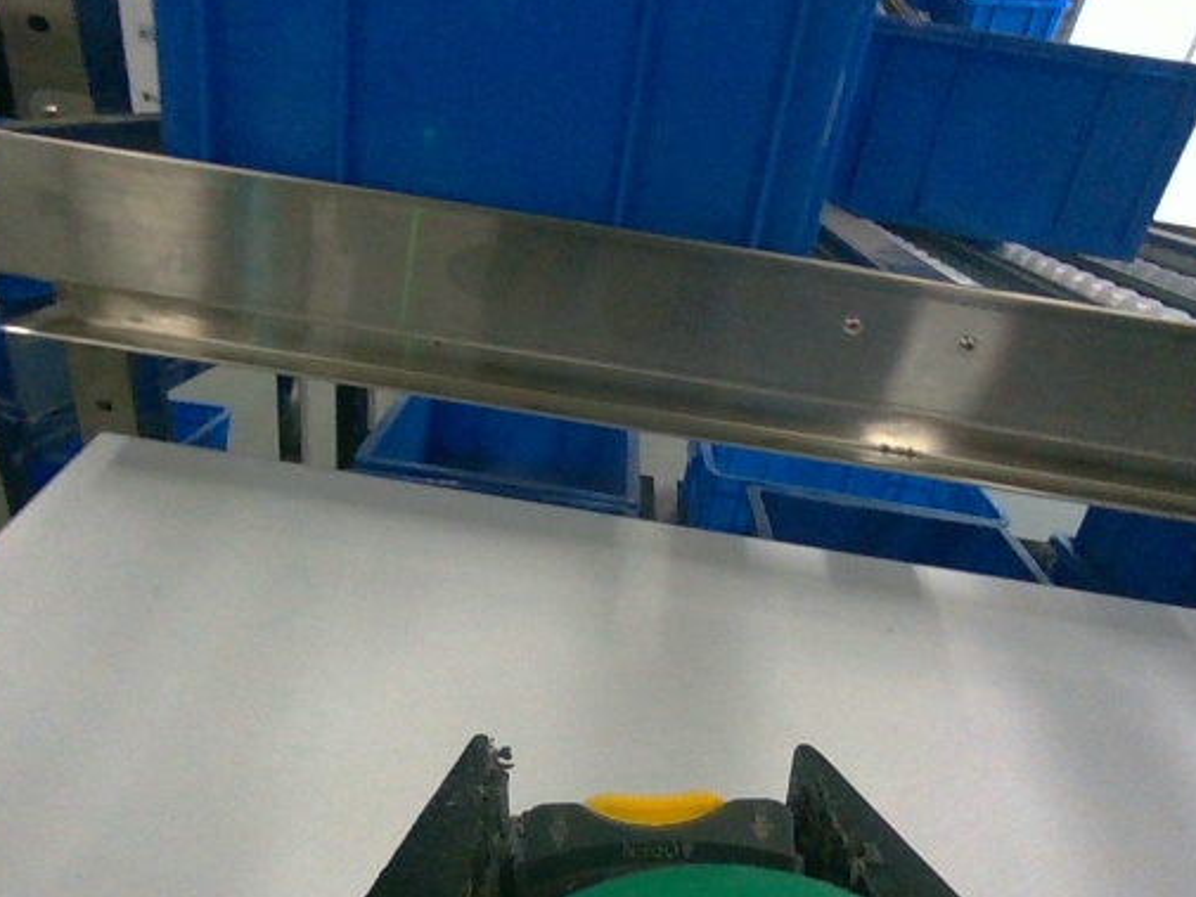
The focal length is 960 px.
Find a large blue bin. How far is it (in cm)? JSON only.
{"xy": [657, 100], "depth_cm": 44.2}
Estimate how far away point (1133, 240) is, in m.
0.924
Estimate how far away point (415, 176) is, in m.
0.463
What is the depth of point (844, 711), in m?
0.478
